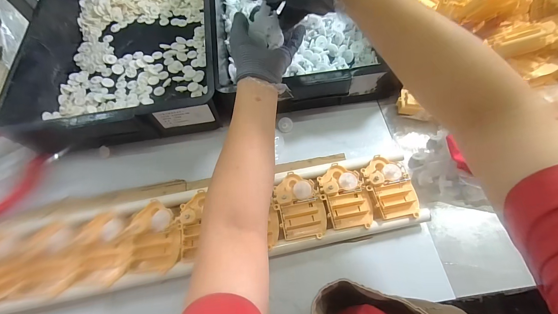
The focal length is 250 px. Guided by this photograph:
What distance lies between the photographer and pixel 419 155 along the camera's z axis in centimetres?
43.5

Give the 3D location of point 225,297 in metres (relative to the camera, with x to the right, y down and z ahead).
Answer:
(-0.043, 0.111, 0.202)

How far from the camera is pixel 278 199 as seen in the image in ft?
1.258

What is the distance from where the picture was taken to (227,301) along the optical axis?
0.200 metres

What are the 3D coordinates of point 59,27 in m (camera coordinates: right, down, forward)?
(-0.468, -0.277, 0.544)

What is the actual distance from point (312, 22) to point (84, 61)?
19.98 inches

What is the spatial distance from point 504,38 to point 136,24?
755mm

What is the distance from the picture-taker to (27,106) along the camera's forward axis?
44.6 cm

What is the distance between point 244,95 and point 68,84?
450mm

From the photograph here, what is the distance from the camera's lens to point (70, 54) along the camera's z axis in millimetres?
562

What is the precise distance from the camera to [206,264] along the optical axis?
0.776ft

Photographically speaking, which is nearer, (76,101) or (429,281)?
(429,281)

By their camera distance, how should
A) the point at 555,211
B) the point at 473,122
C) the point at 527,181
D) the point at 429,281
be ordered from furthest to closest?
the point at 429,281 > the point at 473,122 > the point at 527,181 > the point at 555,211

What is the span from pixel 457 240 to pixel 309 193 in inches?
9.64

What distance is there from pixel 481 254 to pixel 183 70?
0.620m

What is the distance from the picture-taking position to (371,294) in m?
0.218

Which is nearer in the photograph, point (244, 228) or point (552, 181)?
point (552, 181)

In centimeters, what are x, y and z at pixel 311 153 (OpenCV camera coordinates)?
(6.0, -0.6, 46.3)

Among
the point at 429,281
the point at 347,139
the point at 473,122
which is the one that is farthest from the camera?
the point at 347,139

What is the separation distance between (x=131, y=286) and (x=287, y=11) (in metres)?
0.444

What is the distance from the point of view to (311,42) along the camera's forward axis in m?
0.548

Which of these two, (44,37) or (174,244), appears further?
(44,37)

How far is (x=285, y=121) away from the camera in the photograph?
47.3 cm
